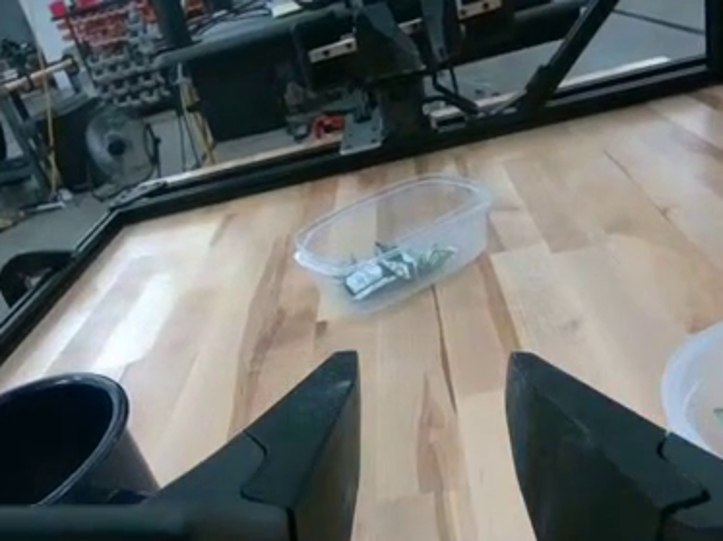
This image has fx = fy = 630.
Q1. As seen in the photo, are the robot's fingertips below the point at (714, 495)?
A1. no

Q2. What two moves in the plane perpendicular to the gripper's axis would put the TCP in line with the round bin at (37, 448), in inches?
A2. left by 6.4 in, down by 4.5 in

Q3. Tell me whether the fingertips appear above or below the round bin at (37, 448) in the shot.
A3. above

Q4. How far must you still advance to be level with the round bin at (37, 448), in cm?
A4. roughly 13.7 cm

